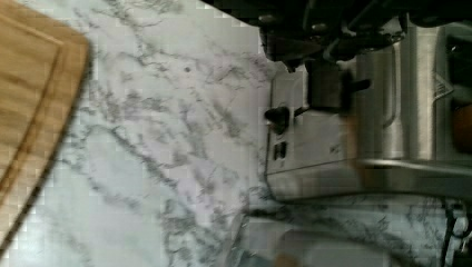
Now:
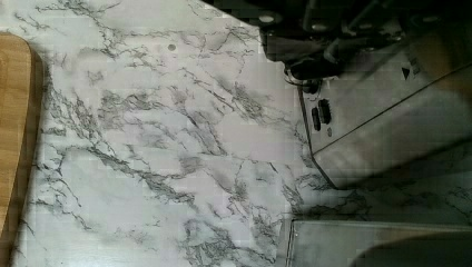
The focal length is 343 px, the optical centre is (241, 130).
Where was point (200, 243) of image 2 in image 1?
[173, 217]
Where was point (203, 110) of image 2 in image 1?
[198, 122]
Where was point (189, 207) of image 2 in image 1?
[172, 190]
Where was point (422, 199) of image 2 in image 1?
[328, 222]
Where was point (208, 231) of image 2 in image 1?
[181, 210]
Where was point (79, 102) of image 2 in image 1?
[110, 93]
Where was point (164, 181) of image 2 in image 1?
[158, 167]
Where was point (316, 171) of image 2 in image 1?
[265, 185]
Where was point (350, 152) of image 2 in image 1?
[291, 182]
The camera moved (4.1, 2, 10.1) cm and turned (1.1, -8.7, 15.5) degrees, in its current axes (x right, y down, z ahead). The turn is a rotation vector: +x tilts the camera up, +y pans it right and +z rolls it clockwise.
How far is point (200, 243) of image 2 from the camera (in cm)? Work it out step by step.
Same point in image 1: (173, 217)
Lens distortion: small
Corrected for the turn = (173, 217) rotated by (-1.1, 8.7, -15.5) degrees = (251, 231)
Disparity in x = 251 - 200 = 51 px
Pixels from centre = 251 - 241 = 10 px
Depth = (focal length × move right - pixels from centre × move ahead) / disparity = (343 × 4.1 - 10 × 10.1) / 51 = (1406.3 - 101) / 51 = 1305.3 / 51 = 25.6 cm
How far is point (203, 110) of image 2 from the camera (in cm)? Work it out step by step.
Same point in image 1: (198, 122)
Lens distortion: small
Corrected for the turn = (198, 122) rotated by (-1.1, 8.7, -15.5) degrees = (250, 133)
Disparity in x = 250 - 203 = 47 px
Pixels from centre = 250 - 241 = 9 px
Depth = (focal length × move right - pixels from centre × move ahead) / disparity = (343 × 4.1 - 9 × 10.1) / 47 = (1406.3 - 90.9) / 47 = 1315.4 / 47 = 28.0 cm
